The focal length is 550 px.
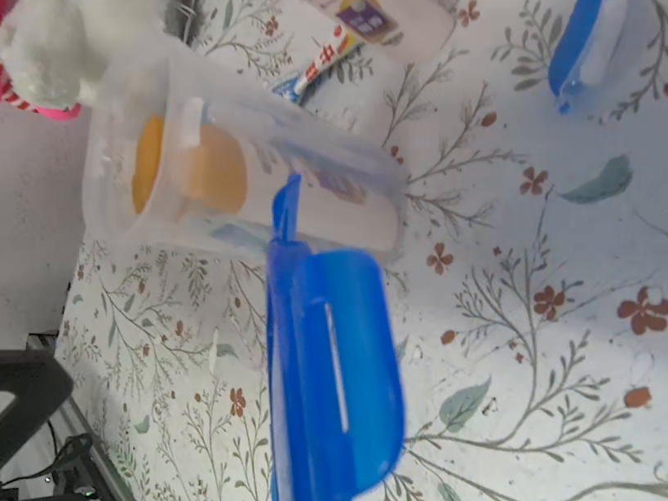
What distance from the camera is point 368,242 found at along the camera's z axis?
0.27 metres

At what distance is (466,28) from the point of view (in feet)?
0.93

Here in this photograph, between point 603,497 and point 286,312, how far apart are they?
17.2 centimetres

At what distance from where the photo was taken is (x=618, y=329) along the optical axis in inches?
8.17

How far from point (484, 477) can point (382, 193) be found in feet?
0.44

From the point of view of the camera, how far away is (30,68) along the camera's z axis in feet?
1.41

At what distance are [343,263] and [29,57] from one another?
436 millimetres

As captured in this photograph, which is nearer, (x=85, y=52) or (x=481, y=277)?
(x=481, y=277)

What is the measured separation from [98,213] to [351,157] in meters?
0.12

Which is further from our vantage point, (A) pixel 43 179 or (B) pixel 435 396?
(A) pixel 43 179

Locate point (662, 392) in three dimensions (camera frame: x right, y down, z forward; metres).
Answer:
(0.117, 0.048, 0.194)

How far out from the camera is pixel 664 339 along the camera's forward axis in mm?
197

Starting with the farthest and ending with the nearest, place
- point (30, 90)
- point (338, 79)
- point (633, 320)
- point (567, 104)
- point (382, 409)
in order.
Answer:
point (30, 90), point (338, 79), point (567, 104), point (633, 320), point (382, 409)

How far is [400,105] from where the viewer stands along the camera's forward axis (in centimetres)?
30.7

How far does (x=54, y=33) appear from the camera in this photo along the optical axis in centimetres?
43.6

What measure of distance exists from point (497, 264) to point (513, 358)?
0.131 feet

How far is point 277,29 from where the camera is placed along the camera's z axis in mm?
404

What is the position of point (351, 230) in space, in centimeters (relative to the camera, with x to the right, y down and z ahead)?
(0.8, -0.8, 26.2)

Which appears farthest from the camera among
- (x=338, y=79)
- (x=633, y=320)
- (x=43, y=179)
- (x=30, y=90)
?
(x=43, y=179)

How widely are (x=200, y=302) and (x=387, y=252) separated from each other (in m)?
0.19

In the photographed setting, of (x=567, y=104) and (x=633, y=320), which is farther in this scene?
(x=567, y=104)

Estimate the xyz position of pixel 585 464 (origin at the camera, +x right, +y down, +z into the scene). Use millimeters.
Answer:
(97, 78, 208)

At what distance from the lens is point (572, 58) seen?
0.22 meters
